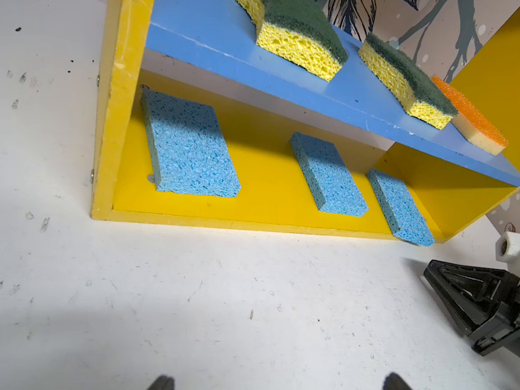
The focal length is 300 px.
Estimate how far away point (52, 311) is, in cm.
17.6
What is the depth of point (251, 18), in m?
0.212
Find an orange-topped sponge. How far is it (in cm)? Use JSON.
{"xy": [481, 133], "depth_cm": 35.2}
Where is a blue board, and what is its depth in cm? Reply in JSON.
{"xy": [200, 28], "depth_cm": 16.1}
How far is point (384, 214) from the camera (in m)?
0.428
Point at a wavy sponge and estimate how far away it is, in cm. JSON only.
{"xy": [423, 100], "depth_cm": 27.7}
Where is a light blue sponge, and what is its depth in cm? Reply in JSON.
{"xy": [188, 149], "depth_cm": 27.8}
